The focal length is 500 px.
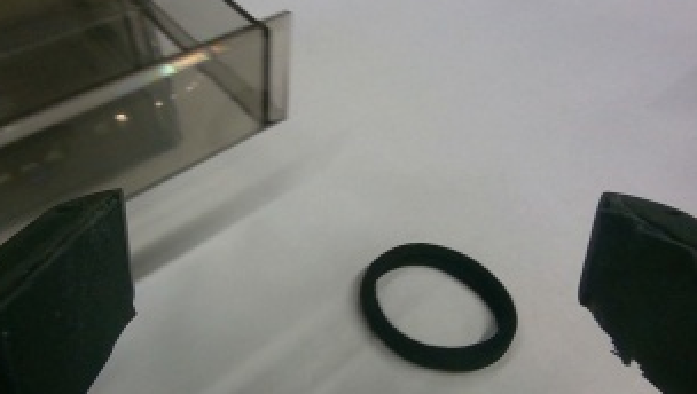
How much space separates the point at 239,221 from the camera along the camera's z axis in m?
0.188

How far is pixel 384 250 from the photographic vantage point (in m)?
0.185

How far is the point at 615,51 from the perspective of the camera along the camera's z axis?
29.1cm

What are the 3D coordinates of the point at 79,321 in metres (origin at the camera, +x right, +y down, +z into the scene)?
(-0.039, 0.018, 0.069)

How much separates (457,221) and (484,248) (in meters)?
0.015

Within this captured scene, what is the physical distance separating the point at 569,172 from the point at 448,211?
62 millimetres

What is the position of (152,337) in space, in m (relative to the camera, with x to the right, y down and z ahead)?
(-0.063, 0.045, 0.154)

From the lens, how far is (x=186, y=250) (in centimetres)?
17.7

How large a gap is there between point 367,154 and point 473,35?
0.121 metres

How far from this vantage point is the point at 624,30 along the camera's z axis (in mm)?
307

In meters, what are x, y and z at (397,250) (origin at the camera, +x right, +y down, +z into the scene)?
(0.017, 0.020, 0.183)

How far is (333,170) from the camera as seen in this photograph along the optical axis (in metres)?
0.210

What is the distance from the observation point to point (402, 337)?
160 mm

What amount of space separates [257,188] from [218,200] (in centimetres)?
1.6

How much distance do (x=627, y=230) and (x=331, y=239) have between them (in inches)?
4.61

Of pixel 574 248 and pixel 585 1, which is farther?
pixel 585 1

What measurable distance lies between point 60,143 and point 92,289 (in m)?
0.029

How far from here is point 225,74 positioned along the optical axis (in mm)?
101

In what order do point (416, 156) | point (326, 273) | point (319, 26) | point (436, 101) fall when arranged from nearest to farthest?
point (326, 273), point (416, 156), point (436, 101), point (319, 26)

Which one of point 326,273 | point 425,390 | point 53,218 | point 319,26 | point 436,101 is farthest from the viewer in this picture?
point 319,26

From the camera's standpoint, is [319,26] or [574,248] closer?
[574,248]

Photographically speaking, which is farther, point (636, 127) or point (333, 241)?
point (636, 127)

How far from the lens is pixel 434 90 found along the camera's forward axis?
25.3cm
